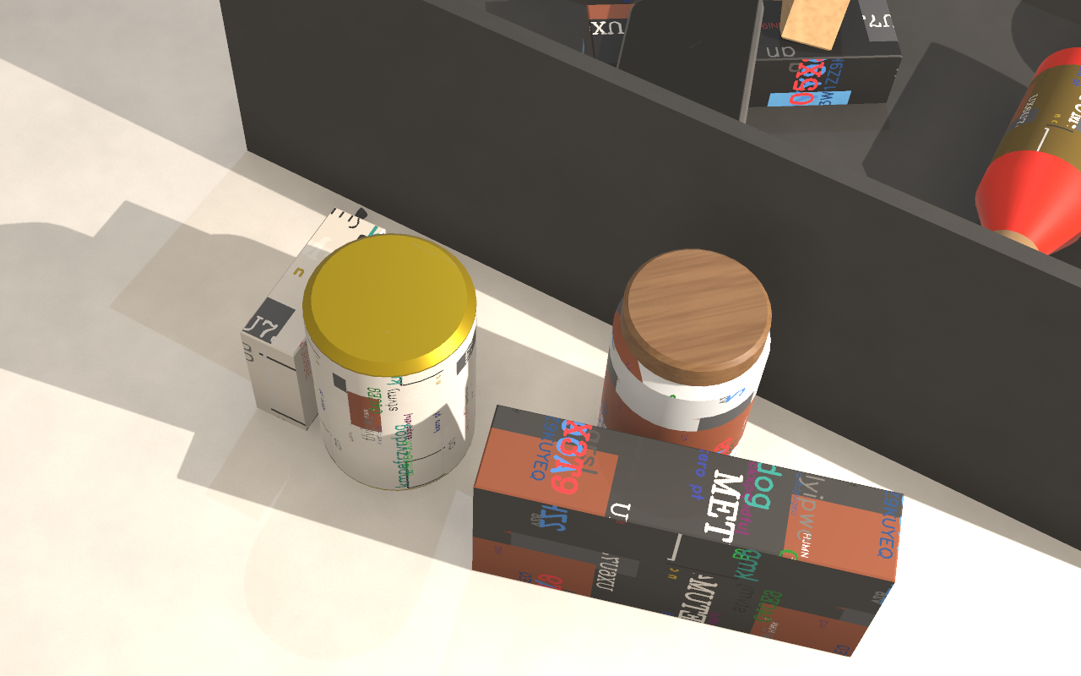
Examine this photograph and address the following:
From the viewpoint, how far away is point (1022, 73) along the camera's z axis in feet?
2.83

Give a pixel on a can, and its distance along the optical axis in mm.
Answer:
[393,359], 607 mm

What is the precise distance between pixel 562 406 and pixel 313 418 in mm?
122

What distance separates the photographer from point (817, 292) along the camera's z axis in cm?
65.1

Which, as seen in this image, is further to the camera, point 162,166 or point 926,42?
point 926,42

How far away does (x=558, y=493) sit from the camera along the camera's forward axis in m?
0.61

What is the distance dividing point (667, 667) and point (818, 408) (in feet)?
0.49

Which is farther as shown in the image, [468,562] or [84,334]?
[84,334]

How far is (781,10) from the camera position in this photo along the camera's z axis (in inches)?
32.49

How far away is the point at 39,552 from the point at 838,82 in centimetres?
48.7

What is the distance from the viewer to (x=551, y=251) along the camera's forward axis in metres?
0.73

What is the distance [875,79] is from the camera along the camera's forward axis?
825 millimetres

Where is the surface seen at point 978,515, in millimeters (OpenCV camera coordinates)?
(209, 85, 703)

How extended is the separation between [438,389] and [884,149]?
331 mm

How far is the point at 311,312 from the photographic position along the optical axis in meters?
0.62

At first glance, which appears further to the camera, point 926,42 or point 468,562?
point 926,42

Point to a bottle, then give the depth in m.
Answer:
[1040, 162], 0.748 m

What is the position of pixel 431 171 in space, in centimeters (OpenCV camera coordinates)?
(-5.4, -8.3, 73.2)

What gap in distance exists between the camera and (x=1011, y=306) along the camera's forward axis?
1.952ft
